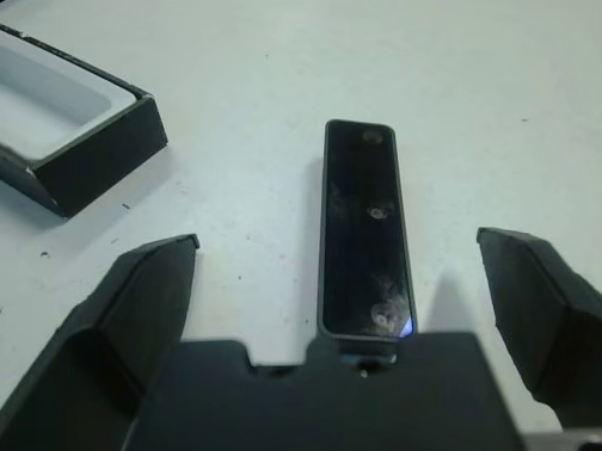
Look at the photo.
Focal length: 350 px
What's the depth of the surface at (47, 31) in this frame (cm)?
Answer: Estimated at 19.8 centimeters.
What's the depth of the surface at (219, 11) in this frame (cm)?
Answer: Estimated at 22.4 centimeters.
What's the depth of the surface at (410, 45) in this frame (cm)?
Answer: Estimated at 21.8 centimeters.
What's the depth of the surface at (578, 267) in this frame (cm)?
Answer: Estimated at 12.5 centimeters.
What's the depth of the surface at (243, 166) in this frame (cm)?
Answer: Estimated at 14.7 centimeters.
